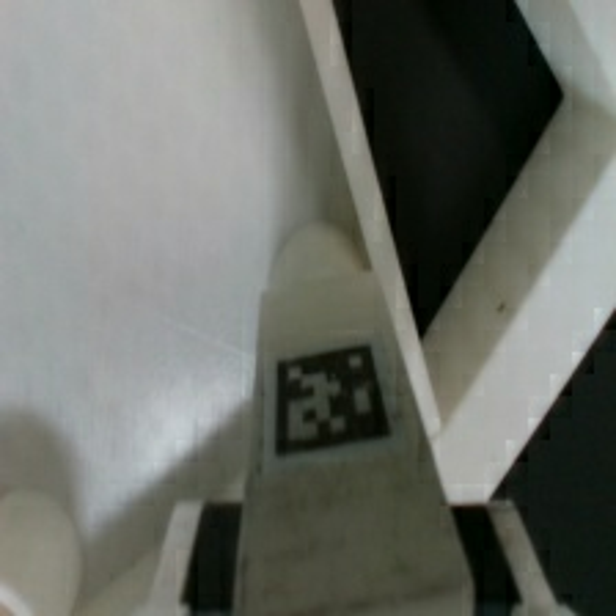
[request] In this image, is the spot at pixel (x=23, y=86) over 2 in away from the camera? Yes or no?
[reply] yes
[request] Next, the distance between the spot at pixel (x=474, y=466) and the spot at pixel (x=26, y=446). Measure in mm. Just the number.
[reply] 134
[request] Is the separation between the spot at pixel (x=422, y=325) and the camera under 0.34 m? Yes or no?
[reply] yes
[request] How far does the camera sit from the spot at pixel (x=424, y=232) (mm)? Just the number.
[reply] 138
